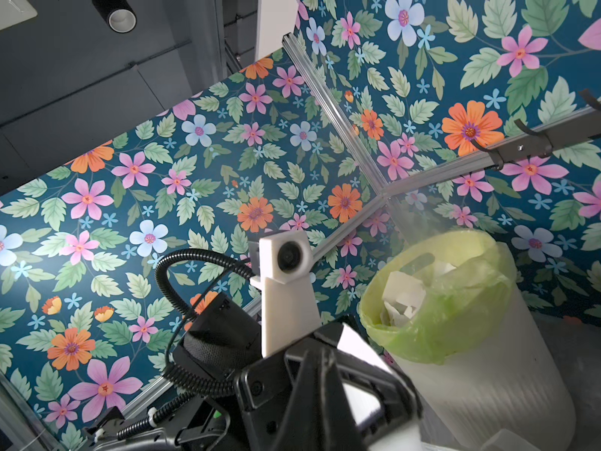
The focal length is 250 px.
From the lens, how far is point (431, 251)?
0.54 meters

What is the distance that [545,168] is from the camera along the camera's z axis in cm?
41.5

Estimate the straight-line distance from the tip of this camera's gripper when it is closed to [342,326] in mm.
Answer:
83

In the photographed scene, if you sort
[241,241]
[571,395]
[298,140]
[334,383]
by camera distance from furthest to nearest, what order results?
[298,140] > [241,241] > [571,395] > [334,383]

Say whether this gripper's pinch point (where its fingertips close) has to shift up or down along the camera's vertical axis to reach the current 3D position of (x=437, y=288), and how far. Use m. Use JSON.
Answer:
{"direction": "down", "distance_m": 0.032}

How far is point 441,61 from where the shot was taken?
0.45 m

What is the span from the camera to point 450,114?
0.50 metres

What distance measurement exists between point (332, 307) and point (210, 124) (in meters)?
0.62

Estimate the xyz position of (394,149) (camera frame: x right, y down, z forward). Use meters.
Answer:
(0.264, -0.200, 0.691)

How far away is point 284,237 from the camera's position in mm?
179

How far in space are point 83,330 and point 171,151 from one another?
17.98 inches

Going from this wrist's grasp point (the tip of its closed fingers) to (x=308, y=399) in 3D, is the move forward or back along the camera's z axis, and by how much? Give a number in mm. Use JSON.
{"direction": "back", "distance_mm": 24}

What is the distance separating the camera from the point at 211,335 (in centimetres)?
22.6

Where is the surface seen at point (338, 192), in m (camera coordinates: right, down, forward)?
(0.126, -0.100, 0.810)

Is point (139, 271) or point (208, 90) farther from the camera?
point (208, 90)

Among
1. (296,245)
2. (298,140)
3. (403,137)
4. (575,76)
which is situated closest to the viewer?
(296,245)

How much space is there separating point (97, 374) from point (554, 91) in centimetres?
102.8

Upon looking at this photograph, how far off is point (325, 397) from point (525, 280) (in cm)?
73.7

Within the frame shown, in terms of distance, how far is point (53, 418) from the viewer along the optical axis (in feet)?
1.97

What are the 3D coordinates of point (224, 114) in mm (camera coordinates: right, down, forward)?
(-219, -305, 743)

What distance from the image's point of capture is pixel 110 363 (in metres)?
0.63

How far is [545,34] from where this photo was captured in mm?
318

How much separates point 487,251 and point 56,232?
0.89m

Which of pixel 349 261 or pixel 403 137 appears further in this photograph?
pixel 349 261

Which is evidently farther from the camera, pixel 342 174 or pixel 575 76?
pixel 342 174

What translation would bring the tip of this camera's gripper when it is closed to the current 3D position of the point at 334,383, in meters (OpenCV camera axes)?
(0.005, -0.004, -0.020)

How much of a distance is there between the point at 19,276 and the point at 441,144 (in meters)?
0.99
